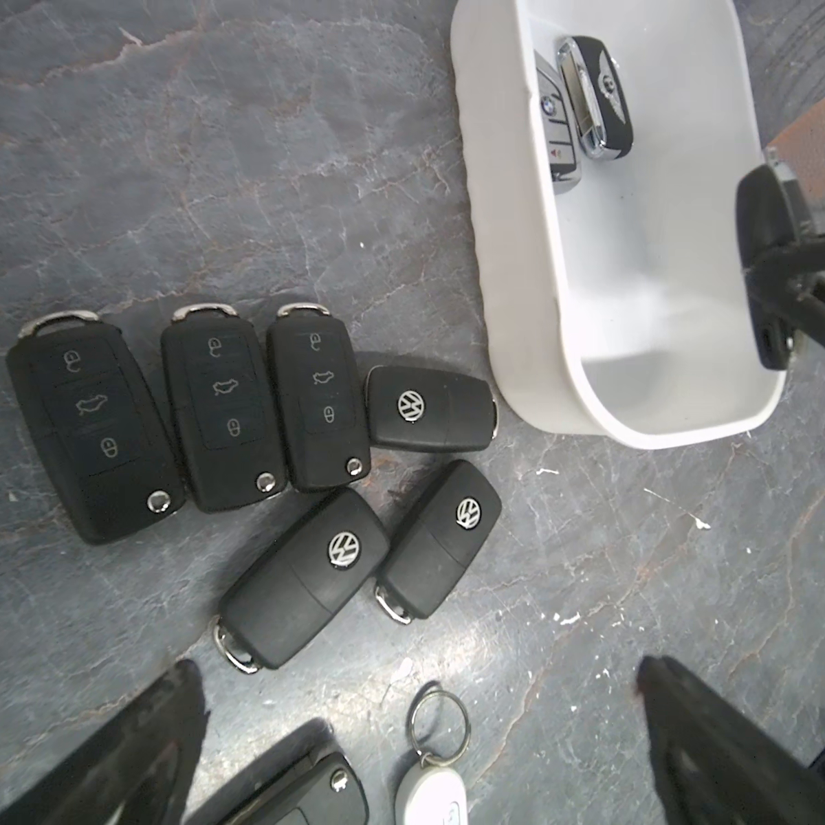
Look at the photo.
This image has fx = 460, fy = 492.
Prompt: Turn the image upside down: which of the car key fob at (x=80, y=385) or the black flip key at (x=451, y=520) would now appear higher?
Response: the black flip key

Prompt: If air were blown at the car key fob from the outside inward toward the photo's middle, which way would the car key fob be pushed, left or right?
Response: right

Prompt: Suppose something hits the car key fob on the side opposite the black flip key at (x=451, y=520). Does the car key fob move right or left in the image?
Response: right

Prompt: In top-left-origin pixel coordinates, is the y of the car key fob minus the y of the black flip key at (x=451, y=520) positive or negative?
Response: negative

